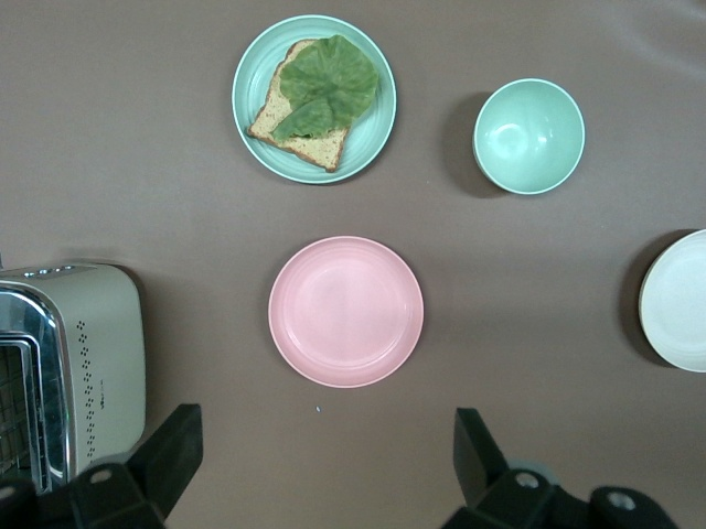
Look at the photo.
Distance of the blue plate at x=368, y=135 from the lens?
54.0 cm
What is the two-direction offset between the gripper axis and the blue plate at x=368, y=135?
right: 2.5 cm / up: 19.8 cm
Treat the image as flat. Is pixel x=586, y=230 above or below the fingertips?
above
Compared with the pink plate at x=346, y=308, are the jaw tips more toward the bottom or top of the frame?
bottom
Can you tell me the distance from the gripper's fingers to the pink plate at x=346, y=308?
40.7 cm
